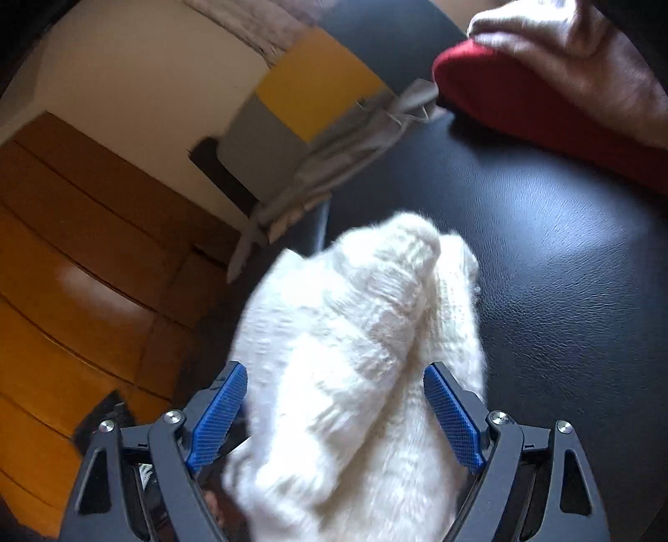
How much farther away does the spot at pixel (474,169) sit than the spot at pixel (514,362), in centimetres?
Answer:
Looks like 10.4 cm.
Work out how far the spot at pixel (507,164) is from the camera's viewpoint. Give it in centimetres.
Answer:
Roughly 19.7 cm.
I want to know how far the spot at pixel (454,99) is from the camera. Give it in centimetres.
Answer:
Depth: 22.7 cm.
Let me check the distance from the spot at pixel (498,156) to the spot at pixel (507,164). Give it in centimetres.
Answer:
I'd say 2.2 cm.
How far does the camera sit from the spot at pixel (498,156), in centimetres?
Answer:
The camera is 21.1 cm from the spot at pixel (498,156).
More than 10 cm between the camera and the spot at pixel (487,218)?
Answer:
yep
